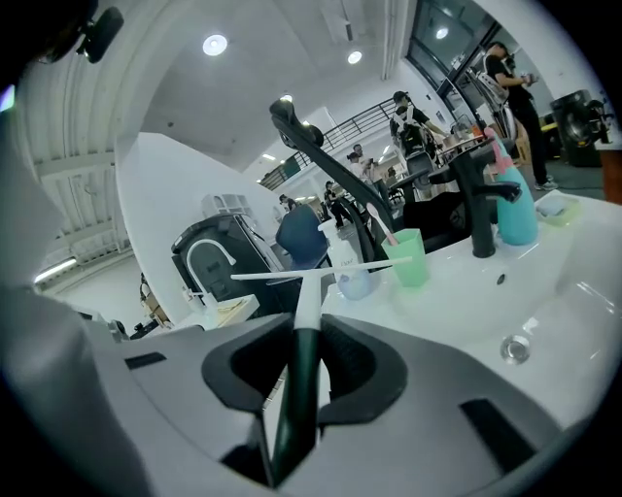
Q: Say whether pixel [369, 337] is located less than 0.5 ft from the camera that shot this.
A: yes
Q: distance the squeegee at [314, 290] and pixel [343, 129]
[feet]
A: 20.7 ft
Q: Estimate the distance from the camera to pixel [224, 257]. [feet]
A: 3.0 ft
